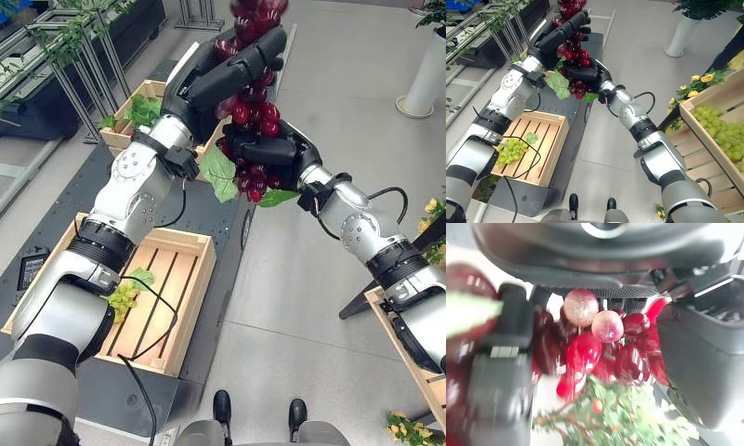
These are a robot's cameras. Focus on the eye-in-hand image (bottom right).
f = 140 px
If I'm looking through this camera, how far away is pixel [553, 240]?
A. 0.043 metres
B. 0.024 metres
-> A. 0.043 metres
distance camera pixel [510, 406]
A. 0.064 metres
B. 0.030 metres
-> A. 0.064 metres
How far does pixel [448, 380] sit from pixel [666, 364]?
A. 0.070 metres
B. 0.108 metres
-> B. 0.108 metres
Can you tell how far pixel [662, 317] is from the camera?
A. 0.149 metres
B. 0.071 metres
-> B. 0.071 metres
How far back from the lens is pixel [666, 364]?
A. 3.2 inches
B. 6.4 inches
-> A. 3.2 inches
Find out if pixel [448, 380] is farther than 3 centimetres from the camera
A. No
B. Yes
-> B. Yes
